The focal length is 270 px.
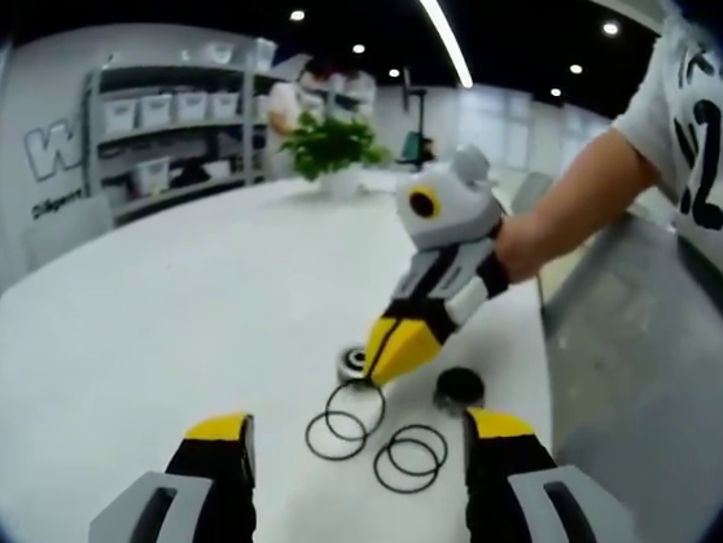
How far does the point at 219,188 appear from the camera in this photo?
2.504m

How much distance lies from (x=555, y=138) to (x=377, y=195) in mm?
4875

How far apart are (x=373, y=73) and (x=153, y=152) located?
13.212 ft

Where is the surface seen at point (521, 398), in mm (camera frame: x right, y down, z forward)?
(147, 113, 201)

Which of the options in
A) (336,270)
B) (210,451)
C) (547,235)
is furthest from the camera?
(336,270)

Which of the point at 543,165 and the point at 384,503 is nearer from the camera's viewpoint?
the point at 384,503

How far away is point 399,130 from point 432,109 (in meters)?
0.835

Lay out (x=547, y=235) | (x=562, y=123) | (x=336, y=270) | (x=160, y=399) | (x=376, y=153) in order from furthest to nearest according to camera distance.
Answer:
(x=562, y=123) → (x=376, y=153) → (x=336, y=270) → (x=547, y=235) → (x=160, y=399)

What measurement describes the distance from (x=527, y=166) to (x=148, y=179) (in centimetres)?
548.9

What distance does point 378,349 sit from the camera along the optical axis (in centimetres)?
18.1

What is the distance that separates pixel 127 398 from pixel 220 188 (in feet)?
9.288

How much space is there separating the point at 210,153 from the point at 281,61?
164.9cm

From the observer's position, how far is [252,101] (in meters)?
2.062

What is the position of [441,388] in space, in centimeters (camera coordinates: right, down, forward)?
(6.3, 9.1, 19.6)

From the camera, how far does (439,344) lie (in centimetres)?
17.4

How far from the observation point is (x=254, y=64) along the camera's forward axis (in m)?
1.958

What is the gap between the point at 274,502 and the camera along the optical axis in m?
0.120

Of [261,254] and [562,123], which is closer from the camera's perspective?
[261,254]

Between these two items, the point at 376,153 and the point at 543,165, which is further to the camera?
the point at 543,165

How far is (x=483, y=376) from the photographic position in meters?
0.229

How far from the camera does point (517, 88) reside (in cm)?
367.4

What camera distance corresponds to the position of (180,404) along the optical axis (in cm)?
17.7

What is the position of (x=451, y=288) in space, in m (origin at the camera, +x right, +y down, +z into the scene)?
(0.062, 0.011, 0.182)
